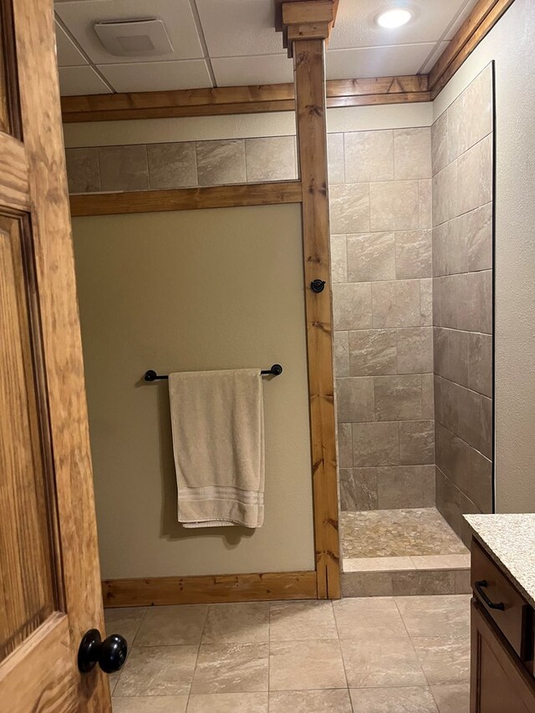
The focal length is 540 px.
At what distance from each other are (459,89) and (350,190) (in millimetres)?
753

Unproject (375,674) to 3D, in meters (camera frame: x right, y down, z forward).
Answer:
(0.39, 1.16, 1.96)

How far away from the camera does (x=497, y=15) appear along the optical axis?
214 cm

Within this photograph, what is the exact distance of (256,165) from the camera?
311 centimetres

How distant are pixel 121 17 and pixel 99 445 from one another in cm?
183

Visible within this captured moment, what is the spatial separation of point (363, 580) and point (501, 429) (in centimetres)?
92

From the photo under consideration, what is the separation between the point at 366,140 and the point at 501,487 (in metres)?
2.00

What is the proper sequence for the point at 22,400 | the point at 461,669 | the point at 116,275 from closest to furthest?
the point at 22,400
the point at 461,669
the point at 116,275

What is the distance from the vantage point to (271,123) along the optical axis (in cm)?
307

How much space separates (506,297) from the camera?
221cm

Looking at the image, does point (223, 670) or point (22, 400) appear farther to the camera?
point (223, 670)

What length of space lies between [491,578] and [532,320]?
109cm

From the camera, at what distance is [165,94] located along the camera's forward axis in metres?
3.01

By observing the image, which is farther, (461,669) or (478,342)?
(478,342)

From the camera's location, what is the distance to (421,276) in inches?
124

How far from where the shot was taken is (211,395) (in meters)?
2.31

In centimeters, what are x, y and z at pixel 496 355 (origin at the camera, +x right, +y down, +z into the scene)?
(98, 0, 232)

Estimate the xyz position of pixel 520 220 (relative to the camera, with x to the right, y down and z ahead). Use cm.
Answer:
(97, -52, 206)

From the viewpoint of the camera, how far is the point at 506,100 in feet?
7.03

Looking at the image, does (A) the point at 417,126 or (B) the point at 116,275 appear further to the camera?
(A) the point at 417,126

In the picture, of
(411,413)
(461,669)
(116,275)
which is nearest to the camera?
(461,669)

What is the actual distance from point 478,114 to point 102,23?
65.8 inches

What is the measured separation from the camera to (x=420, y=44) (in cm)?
261
